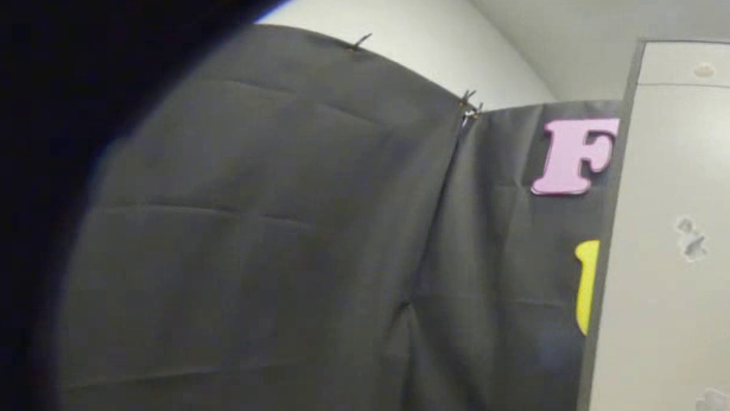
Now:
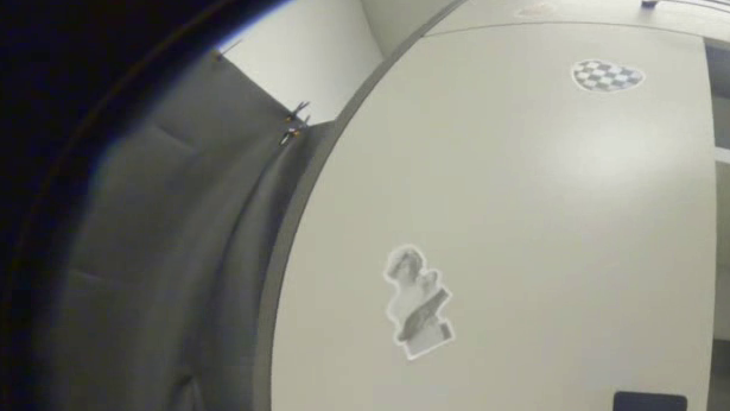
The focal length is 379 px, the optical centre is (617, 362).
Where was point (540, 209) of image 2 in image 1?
out of view
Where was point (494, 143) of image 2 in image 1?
[719, 175]
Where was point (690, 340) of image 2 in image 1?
out of view
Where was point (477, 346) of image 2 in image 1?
[723, 261]
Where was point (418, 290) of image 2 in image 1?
[696, 238]
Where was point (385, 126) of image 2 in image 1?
[656, 156]
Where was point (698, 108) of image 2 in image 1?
out of view
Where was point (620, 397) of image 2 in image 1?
out of view
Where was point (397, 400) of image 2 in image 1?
[686, 281]
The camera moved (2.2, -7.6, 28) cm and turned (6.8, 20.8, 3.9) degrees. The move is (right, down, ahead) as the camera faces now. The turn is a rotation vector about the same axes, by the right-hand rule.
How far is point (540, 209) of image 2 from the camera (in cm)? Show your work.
In image 1: out of view, so can't triangulate
Depth by eye ≈ 17.4 cm
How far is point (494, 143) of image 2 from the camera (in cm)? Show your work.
In image 1: (719, 175)
Lens distortion: too large to triangulate
Depth by eye ≈ 17.2 cm
